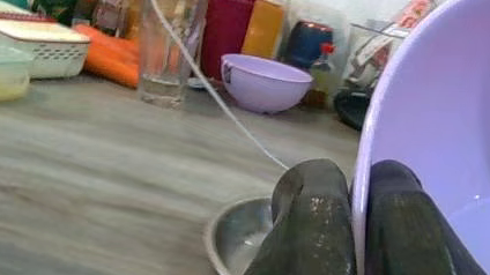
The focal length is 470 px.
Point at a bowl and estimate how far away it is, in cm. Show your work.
Pixel: (265, 86)
Opposite edges: (222, 76), (303, 95)
Apparent span = √((303 − 222)² + (95 − 76)²) = 83 px
Real span ≈ 12.1 cm
Distance = focal length × real span / apparent span = 470 × 12.1 / 83 = 68.5 cm
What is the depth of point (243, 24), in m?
0.779
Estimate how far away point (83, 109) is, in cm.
52.4
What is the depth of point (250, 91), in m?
0.670
